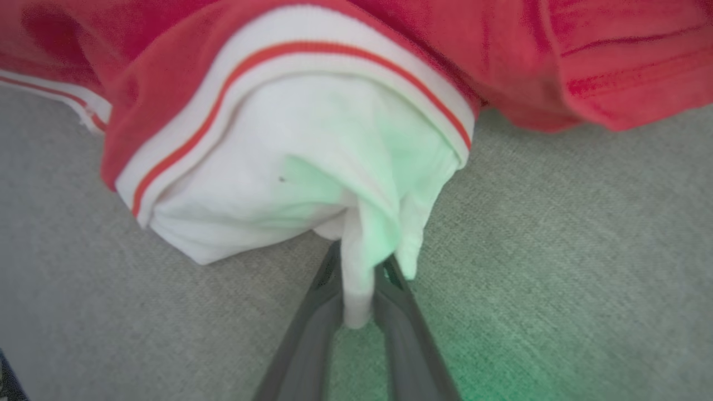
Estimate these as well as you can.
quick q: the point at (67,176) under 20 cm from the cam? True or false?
True.
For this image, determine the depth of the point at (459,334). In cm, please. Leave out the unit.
8.8
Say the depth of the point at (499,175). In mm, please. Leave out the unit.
101
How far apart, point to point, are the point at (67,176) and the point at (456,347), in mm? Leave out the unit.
166
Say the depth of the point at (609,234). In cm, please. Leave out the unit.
9.5
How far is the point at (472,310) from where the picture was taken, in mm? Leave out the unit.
89
